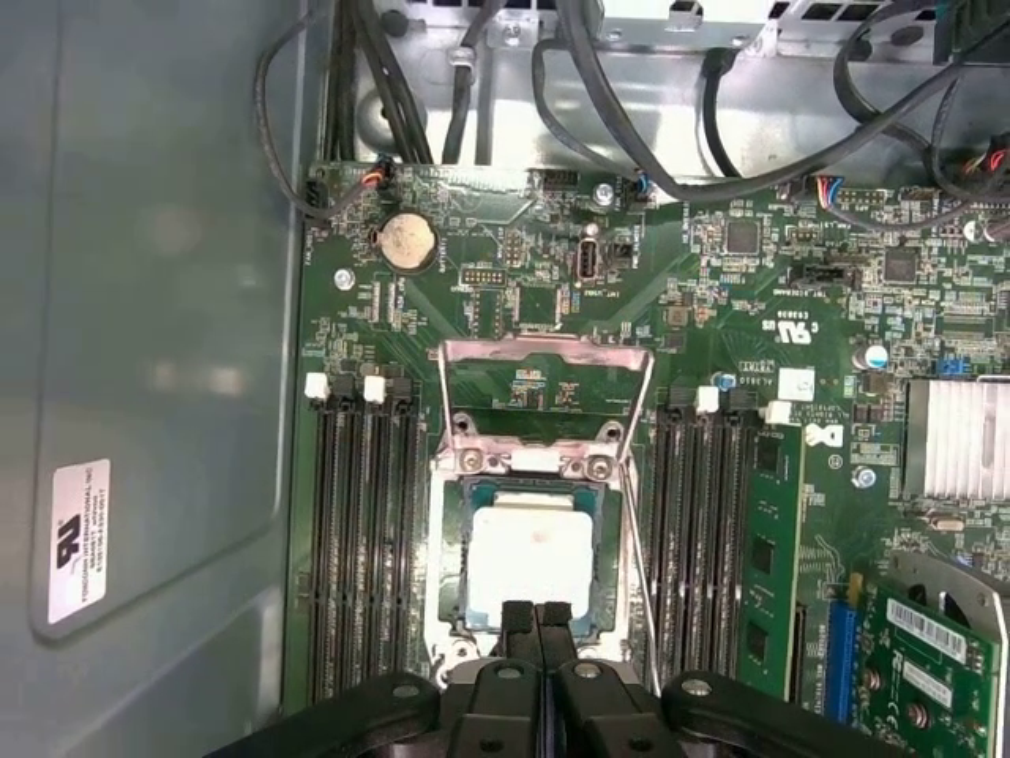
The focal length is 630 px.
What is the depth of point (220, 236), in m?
0.177
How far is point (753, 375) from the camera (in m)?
0.229
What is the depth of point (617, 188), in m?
0.231
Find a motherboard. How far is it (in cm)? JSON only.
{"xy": [682, 419], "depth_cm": 22.4}
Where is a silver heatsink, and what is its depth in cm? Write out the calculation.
Position in the image: (958, 419)
Edge pixels: (956, 497), (960, 383)
Apparent span = √((960 − 956)² + (497 − 383)²) = 114 px
Actual span ≈ 4.0 cm
Depth = focal length × actual span ÷ apparent span = 630 × 4.0 ÷ 114 = 22.1 cm
